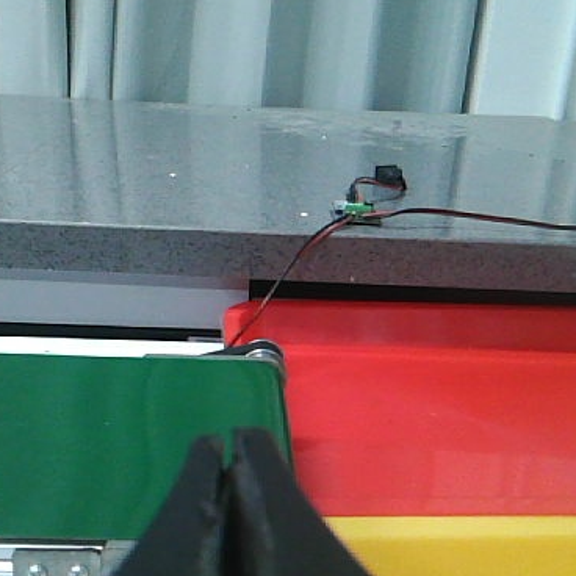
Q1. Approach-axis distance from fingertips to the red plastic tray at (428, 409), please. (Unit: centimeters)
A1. 36.2 cm.

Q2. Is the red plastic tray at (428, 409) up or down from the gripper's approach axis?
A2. Down.

